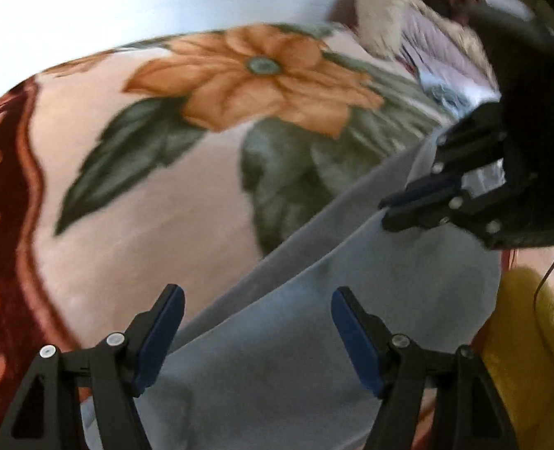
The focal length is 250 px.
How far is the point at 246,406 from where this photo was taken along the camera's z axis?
0.397 ft

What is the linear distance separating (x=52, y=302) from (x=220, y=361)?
150 millimetres

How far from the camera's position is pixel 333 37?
57.0 centimetres

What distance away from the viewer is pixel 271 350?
13.8cm

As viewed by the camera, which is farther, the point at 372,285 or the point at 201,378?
the point at 372,285

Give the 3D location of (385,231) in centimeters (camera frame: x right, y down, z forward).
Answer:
(7.1, 0.4, 15.4)

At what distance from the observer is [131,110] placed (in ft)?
0.97

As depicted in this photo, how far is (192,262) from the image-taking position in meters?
0.18

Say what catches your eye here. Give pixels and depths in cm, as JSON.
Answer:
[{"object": "floral blanket", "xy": [168, 205], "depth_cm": 20.7}]

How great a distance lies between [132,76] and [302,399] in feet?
1.60

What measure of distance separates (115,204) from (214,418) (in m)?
0.20

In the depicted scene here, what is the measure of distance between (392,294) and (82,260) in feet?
0.78

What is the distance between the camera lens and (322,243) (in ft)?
0.63

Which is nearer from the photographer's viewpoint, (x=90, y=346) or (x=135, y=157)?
(x=90, y=346)

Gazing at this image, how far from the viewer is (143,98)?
314 millimetres

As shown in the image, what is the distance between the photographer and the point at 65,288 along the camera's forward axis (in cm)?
14.8

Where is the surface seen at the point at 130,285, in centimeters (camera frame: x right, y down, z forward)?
(-10.9, 4.6, 16.3)

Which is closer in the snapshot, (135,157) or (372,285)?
(372,285)
